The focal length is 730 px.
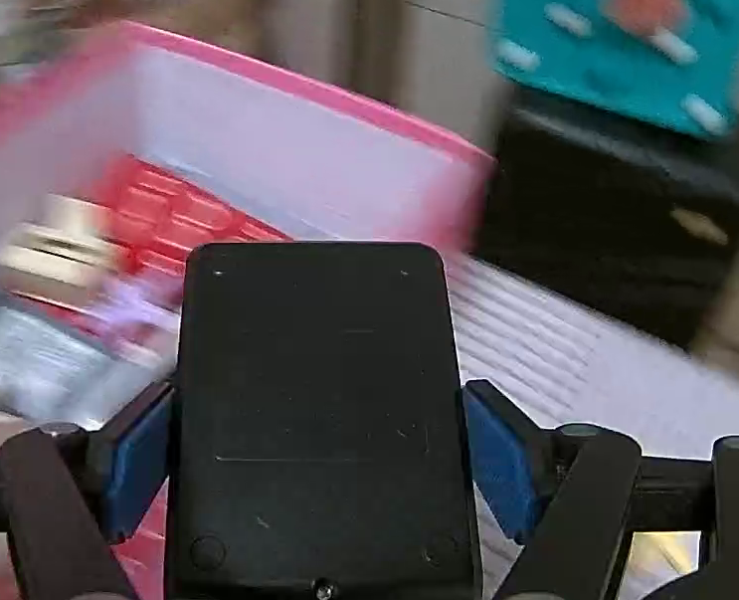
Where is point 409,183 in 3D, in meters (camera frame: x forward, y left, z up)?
(0.365, -0.020, 0.057)

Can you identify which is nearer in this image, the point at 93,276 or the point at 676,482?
the point at 676,482

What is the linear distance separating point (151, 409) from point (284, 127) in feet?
0.931

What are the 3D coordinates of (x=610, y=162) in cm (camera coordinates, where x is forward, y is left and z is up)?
(82.6, -28.2, 15.5)

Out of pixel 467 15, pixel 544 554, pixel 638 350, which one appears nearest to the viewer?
pixel 544 554

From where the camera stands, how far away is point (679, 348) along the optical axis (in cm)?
93.8

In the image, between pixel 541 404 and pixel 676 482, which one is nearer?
pixel 676 482

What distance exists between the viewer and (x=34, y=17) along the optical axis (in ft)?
3.266

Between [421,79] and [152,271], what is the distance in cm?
86.7

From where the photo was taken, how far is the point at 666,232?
2.761 ft

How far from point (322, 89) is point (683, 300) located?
2.263ft

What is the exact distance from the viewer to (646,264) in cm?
88.0

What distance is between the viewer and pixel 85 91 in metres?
0.373

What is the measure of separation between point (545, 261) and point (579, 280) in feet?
0.167

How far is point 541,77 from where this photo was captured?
860mm

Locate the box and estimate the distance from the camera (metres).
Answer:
(306, 110), 0.370 metres

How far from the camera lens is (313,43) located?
1.356 m

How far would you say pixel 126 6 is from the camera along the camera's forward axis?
3.845ft
